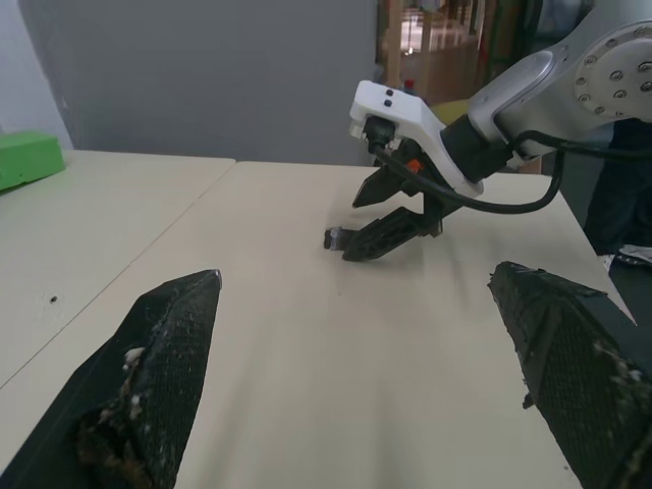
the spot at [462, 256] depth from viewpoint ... 0.36 meters.
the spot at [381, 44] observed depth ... 0.70 meters.
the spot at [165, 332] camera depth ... 0.07 meters.
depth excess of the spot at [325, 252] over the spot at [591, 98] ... 0.15 meters.
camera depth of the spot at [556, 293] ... 0.08 meters.
